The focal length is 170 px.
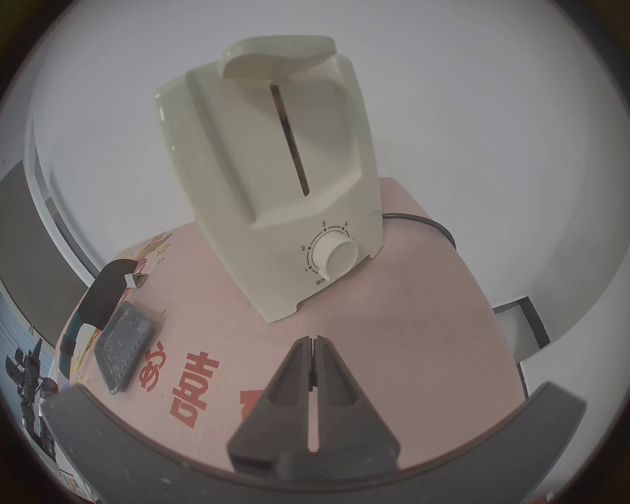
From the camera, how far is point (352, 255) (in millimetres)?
111

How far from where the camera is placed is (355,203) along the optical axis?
0.11 m

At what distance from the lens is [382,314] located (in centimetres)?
11.1

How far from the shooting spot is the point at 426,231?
16.4 centimetres

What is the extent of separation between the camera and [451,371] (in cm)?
6.9

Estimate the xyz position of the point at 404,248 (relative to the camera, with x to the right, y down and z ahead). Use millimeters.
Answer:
(87, -3, 155)

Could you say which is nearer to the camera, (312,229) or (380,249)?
(312,229)

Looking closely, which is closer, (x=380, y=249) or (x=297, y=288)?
(x=297, y=288)

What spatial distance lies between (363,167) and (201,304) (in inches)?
7.96

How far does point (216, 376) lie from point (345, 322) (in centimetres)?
10.5

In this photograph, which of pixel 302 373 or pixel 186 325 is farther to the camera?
pixel 186 325

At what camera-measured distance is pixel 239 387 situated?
3.56 inches

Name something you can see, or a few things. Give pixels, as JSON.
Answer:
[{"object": "lever", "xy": [279, 55]}]

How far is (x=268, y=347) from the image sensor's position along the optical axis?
112 millimetres

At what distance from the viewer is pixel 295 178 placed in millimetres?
91

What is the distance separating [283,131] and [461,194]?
1.364ft

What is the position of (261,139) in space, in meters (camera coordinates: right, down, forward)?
(-0.026, -0.055, 0.072)

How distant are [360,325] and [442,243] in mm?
117
